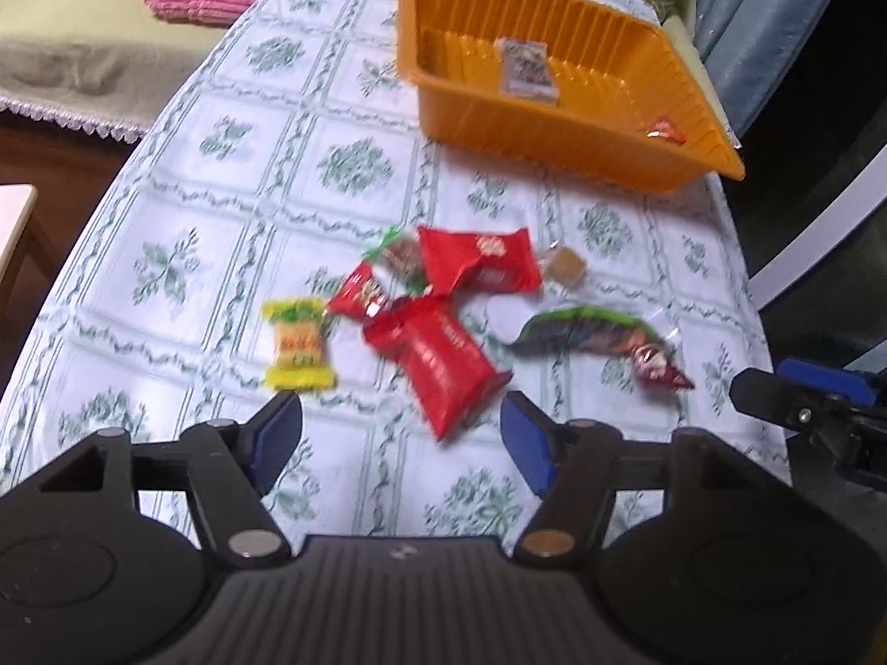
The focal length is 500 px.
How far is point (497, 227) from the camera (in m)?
0.31
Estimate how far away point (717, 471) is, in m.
0.08
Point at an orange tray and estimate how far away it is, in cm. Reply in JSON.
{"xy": [619, 73], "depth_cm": 44.9}
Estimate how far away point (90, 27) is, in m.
0.90
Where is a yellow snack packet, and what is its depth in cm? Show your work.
Pixel: (302, 367)
Endpoints: (296, 298), (300, 389)
Size in the image = √((300 − 296)² + (389 − 298)²) = 91 px
Physical size ≈ 4.6 cm
Depth = focal length × physical size / size in the image = 500 × 4.6 / 91 = 25.3 cm
